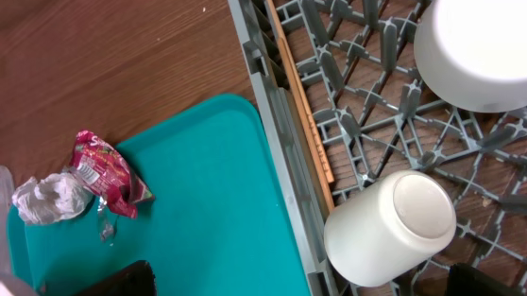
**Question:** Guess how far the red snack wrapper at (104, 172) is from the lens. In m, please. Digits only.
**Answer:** 0.377

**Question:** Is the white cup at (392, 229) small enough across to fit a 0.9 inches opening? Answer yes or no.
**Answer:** No.

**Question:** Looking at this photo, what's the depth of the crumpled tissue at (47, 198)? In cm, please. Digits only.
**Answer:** 38.2

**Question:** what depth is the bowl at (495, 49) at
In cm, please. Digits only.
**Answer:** 20.5

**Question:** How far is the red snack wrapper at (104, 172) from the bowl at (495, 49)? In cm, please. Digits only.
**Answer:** 42.0

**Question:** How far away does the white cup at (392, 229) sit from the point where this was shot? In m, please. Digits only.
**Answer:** 0.190

